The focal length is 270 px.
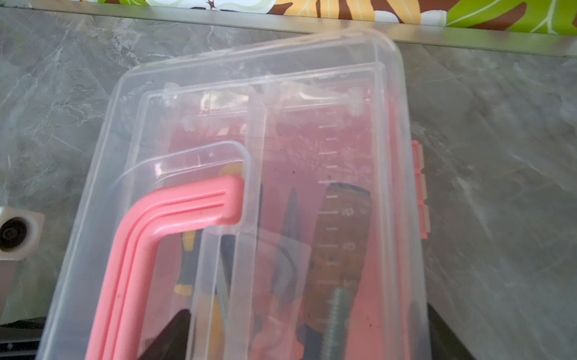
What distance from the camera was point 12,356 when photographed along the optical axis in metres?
0.154

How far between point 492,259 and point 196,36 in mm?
351

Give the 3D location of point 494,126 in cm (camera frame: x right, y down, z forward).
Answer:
(16.0, -3.9, 20.7)

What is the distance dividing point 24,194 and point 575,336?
19.78 inches

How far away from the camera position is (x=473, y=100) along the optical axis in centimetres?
21.7

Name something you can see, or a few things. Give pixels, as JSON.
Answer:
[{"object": "yellow-and-black screwdriver", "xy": [185, 263]}, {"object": "pink handle", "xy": [143, 259]}]

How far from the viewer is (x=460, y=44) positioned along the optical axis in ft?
0.787

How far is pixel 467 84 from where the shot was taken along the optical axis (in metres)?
0.222

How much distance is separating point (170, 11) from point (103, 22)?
101mm

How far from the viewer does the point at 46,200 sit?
0.304 meters

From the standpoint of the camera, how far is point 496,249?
7.24 inches

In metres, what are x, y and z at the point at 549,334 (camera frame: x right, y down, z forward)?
(0.160, 0.088, 0.165)

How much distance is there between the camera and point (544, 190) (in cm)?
18.7

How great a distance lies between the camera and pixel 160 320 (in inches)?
5.56

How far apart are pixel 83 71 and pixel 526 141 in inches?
18.93

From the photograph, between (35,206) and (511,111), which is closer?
(511,111)

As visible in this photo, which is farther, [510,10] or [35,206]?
[35,206]

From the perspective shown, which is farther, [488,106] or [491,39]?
[491,39]
